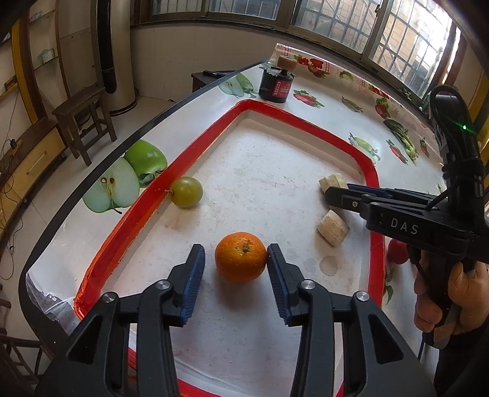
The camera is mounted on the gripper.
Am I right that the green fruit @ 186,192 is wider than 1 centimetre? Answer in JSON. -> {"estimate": true}
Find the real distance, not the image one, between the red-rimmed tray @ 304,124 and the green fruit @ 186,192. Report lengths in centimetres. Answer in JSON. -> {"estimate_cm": 18.7}
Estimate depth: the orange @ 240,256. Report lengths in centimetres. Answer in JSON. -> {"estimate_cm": 11.2}
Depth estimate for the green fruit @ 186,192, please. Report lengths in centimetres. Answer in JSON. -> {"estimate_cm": 14.6}
